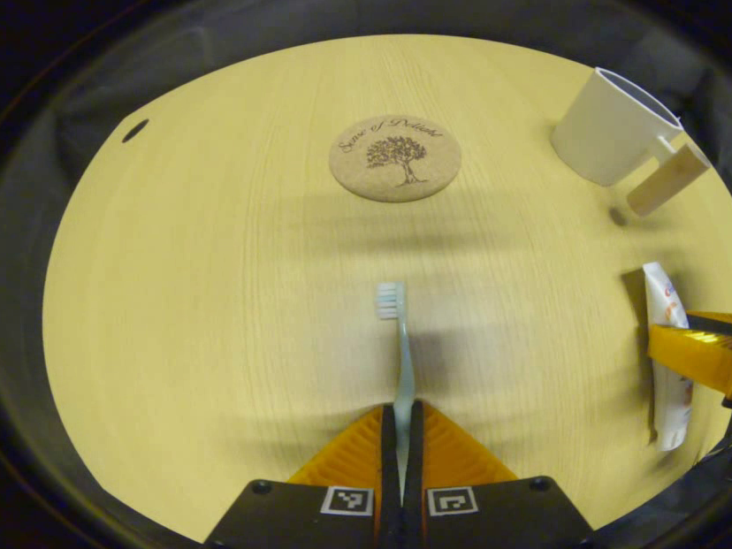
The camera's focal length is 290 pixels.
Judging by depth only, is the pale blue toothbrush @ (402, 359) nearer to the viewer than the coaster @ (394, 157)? Yes
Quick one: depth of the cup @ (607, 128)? 12.0 cm
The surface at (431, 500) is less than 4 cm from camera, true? No
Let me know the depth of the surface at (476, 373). 14.7 cm
